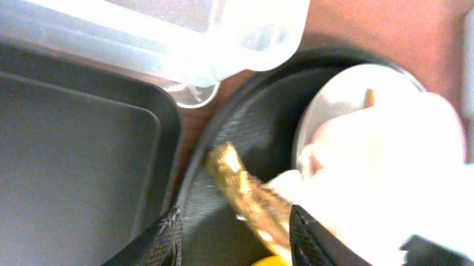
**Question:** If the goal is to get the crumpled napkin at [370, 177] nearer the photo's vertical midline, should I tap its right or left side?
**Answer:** right

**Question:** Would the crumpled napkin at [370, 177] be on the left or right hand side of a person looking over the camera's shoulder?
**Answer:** right

